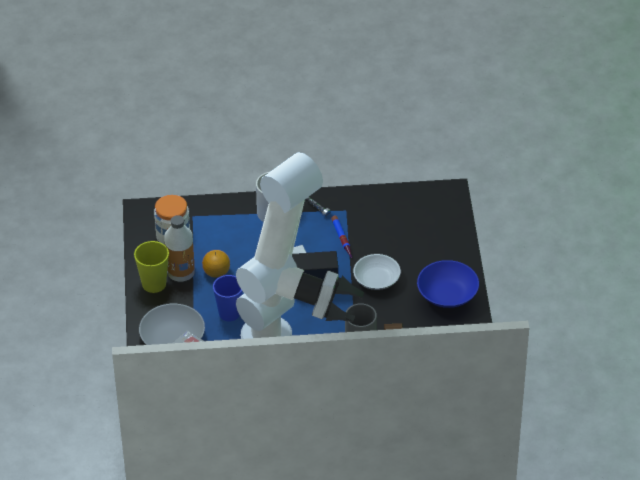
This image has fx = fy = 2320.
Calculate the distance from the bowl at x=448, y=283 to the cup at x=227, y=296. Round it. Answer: about 0.5 m
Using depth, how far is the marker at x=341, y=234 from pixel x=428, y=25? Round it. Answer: about 1.6 m
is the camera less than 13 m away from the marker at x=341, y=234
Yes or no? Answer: yes
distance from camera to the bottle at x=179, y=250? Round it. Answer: about 5.3 m
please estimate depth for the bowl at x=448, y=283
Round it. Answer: about 5.4 m
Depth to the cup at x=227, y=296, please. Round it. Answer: about 5.2 m
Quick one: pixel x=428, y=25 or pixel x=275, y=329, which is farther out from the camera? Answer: pixel x=428, y=25
